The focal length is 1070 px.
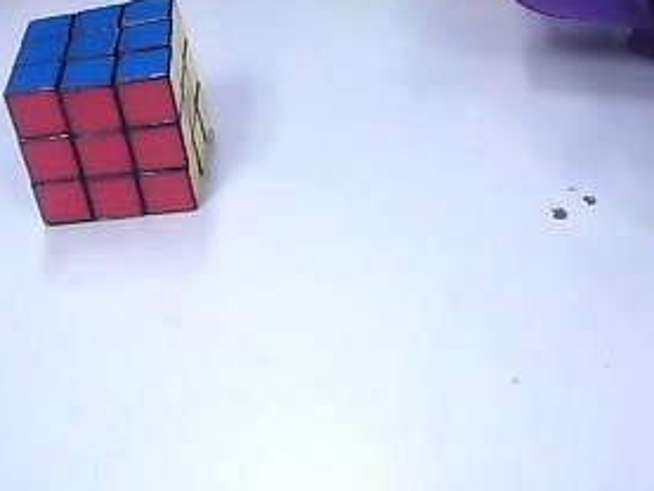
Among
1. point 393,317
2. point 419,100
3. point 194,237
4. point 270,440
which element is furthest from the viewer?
point 419,100

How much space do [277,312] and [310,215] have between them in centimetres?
5.0

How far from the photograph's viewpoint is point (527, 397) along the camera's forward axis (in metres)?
0.30

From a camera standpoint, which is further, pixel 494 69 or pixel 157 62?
pixel 494 69

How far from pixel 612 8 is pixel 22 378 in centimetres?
24.3

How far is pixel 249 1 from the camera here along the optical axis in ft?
1.68

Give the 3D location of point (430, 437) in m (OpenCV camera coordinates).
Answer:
(0.026, 0.049, 0.289)

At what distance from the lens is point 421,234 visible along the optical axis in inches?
13.99

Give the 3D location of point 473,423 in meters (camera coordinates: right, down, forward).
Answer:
(0.037, 0.046, 0.291)

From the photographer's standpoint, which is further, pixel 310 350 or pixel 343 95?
pixel 343 95

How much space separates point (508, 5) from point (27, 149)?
22.7cm

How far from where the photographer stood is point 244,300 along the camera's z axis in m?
0.34

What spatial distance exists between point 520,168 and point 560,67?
0.229 ft

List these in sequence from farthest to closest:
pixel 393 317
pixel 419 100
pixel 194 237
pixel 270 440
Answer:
pixel 419 100 → pixel 194 237 → pixel 393 317 → pixel 270 440

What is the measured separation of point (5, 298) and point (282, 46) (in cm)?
18.1

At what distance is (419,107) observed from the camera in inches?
16.44

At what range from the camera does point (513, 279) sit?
334 mm

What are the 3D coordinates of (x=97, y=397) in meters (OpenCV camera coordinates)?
(-0.066, 0.044, 0.311)

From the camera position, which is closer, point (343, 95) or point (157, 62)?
point (157, 62)

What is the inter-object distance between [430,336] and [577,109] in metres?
0.13

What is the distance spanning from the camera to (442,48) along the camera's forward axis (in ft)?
1.48

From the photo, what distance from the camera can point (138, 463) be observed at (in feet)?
0.95

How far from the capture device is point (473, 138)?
0.40 meters
